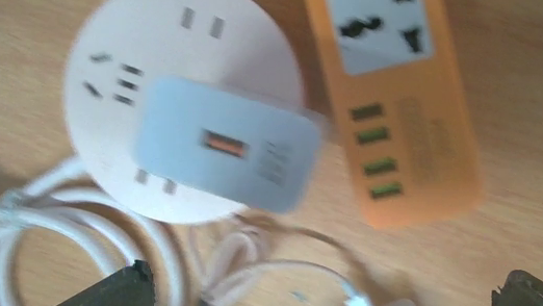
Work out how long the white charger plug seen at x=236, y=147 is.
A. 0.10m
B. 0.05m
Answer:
B. 0.05m
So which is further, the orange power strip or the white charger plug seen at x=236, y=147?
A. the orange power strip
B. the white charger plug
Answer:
A. the orange power strip
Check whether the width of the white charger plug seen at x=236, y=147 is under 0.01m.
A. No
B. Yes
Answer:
A. No
